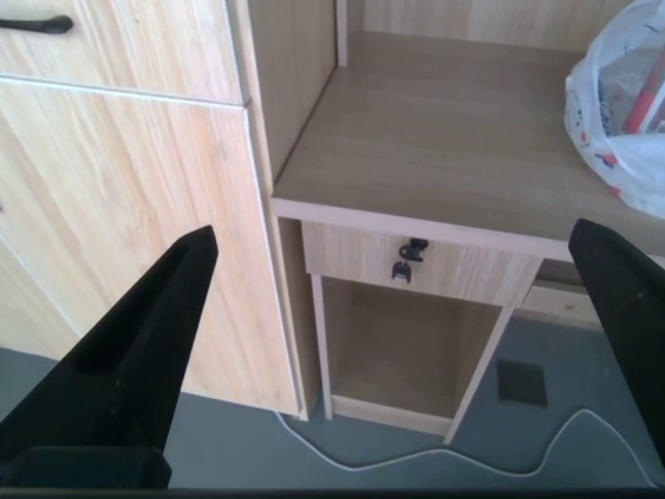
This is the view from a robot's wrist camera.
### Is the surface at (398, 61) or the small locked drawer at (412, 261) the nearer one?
Pretty sure it's the small locked drawer at (412, 261).

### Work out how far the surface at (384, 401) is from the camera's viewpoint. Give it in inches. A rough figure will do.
Looks like 36 inches.

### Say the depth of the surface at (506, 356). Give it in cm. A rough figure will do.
Approximately 112 centimetres.

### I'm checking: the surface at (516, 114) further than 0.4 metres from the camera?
Yes

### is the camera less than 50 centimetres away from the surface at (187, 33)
Yes

